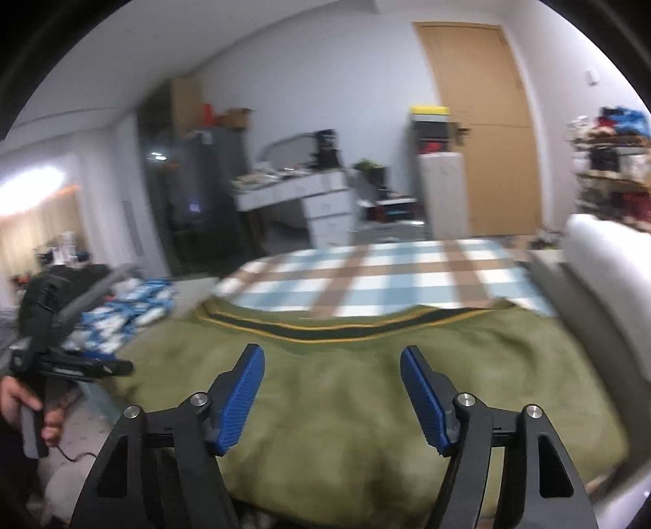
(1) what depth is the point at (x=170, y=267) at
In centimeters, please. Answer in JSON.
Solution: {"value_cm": 235.7}
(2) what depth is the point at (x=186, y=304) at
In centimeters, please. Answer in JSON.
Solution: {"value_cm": 43.6}
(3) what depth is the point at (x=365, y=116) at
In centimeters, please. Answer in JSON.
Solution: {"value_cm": 169.2}
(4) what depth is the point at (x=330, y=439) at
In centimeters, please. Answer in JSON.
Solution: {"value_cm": 14.6}
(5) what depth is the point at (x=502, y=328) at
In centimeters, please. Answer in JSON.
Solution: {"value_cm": 18.6}
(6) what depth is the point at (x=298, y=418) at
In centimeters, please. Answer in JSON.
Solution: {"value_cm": 16.7}
